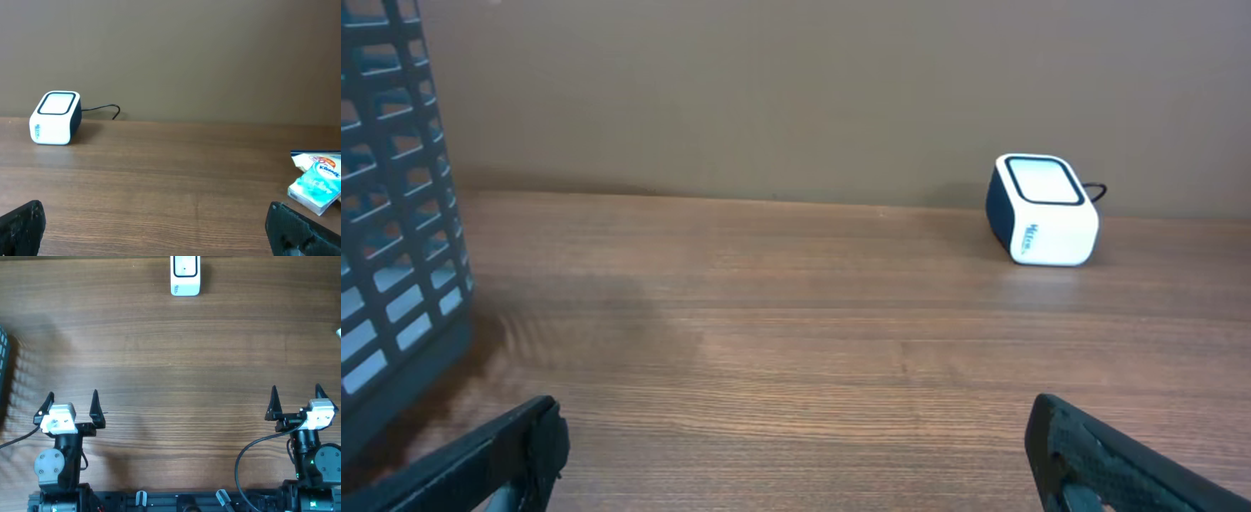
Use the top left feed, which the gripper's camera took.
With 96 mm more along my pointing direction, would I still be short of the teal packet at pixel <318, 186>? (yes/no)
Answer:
yes
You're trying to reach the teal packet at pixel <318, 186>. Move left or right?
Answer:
From what I can see, right.
